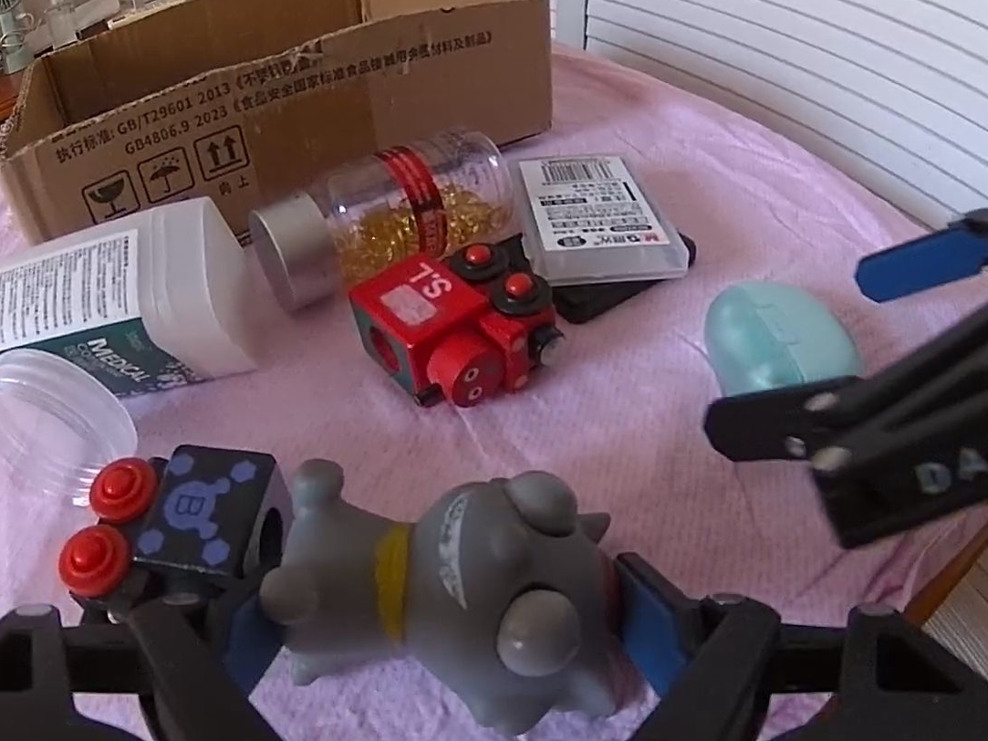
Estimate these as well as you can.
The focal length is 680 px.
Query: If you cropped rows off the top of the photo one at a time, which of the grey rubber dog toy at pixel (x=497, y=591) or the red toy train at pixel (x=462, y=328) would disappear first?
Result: The red toy train.
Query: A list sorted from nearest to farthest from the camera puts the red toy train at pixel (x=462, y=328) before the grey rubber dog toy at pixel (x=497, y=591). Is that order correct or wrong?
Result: Wrong.
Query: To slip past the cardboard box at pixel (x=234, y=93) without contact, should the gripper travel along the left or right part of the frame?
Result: Right.
